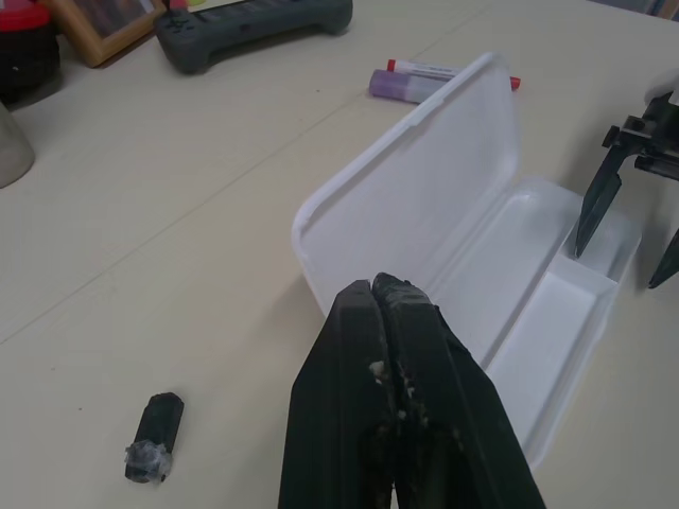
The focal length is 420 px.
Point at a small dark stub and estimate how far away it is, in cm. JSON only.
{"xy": [154, 435], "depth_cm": 19.2}
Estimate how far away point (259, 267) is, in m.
0.268
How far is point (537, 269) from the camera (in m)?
0.262
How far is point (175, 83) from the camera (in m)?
0.413
